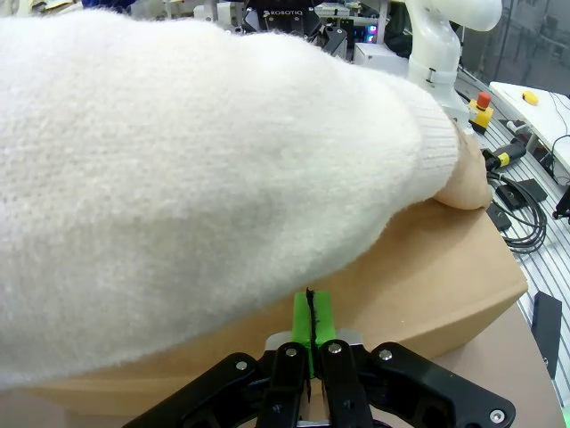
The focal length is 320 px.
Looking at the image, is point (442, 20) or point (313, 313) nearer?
point (313, 313)

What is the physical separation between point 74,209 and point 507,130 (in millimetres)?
1032

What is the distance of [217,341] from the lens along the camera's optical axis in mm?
159

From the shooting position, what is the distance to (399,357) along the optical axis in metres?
0.092

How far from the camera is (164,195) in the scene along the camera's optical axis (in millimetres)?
68

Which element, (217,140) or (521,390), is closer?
(217,140)

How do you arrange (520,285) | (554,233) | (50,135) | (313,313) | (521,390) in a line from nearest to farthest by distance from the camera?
1. (50,135)
2. (313,313)
3. (520,285)
4. (521,390)
5. (554,233)

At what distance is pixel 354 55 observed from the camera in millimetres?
1908

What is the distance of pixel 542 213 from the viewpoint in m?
0.507

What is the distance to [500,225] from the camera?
51.4 centimetres

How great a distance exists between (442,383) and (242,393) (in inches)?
2.35

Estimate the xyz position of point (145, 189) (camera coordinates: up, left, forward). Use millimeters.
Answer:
(6, 30, 66)

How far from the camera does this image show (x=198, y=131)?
0.072m

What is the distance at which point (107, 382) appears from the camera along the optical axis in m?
0.141

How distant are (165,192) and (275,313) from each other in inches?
4.75

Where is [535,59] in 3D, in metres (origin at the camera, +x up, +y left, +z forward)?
(1.518, -2.449, 2.133)

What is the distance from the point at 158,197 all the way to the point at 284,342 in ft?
0.242

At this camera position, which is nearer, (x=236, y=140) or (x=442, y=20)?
(x=236, y=140)

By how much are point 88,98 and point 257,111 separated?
0.042m

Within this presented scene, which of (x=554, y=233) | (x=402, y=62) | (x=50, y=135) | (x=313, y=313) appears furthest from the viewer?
(x=402, y=62)

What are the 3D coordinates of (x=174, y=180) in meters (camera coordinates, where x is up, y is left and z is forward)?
(0.008, 0.024, 0.069)

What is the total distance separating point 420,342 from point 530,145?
1174 millimetres

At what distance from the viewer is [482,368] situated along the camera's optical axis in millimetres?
230
